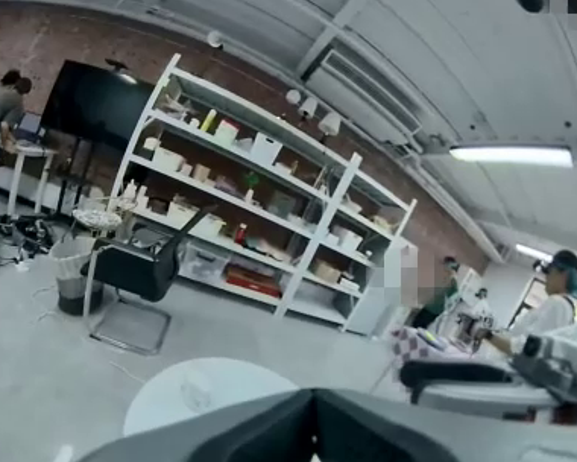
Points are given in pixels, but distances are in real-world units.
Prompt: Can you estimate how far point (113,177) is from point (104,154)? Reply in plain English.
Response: It's about 0.31 m.

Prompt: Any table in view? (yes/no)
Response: Yes

